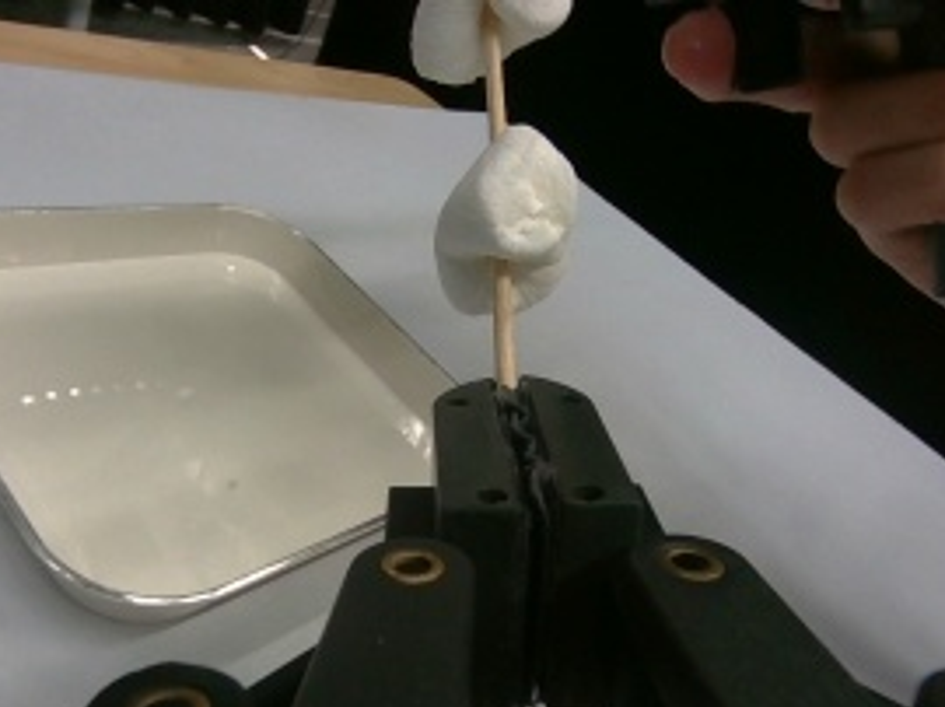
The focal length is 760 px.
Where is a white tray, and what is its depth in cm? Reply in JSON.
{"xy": [183, 390], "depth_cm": 23.6}
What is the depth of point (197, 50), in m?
0.489
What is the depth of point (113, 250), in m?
0.266
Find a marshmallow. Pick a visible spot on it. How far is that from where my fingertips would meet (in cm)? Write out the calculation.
Where the fingertips would meet: pixel (498, 471), depth ≈ 11.4 cm
Marshmallow: pixel (512, 201), depth ≈ 14.3 cm
Ahead = object depth - fingertip depth = 14.3 - 11.4 = 2.9 cm
Right of the fingertips ≈ 0.5 cm
Down from the fingertips ≈ -4.9 cm
Distance = √(ahead² + right² + down²) = √(2.9² + 0.5² + (-4.9)²) = 5.7 cm
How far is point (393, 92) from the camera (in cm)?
58.5
